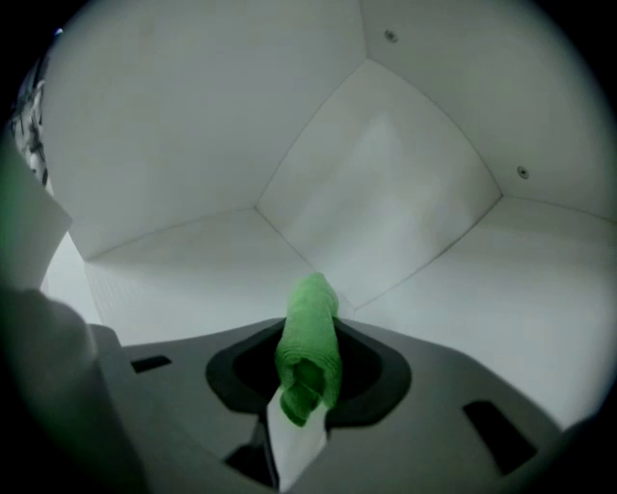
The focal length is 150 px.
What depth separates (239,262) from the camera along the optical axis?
0.16 metres

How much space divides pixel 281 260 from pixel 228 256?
0.257 feet

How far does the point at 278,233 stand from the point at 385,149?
0.20 metres

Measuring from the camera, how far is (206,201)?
0.15 m

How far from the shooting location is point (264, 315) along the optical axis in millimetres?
142

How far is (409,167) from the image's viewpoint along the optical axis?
0.482 ft

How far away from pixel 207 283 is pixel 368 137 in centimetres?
24.7

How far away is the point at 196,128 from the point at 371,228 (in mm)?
219

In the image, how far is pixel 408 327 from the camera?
0.13 meters

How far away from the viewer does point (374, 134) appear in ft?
0.48

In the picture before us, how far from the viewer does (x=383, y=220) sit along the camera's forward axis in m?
0.18

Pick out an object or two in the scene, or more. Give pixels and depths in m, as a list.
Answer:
- green cloth (308, 337): 0.072 m

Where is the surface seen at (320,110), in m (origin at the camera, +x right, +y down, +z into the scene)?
(0.014, -0.186, 0.157)

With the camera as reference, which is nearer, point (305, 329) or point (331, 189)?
point (305, 329)

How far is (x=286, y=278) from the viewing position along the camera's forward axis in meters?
0.20

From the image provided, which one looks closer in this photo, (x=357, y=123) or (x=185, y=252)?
(x=185, y=252)

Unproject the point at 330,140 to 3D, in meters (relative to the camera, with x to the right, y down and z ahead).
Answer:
(0.026, -0.142, 0.170)

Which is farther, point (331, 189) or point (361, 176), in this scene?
point (331, 189)
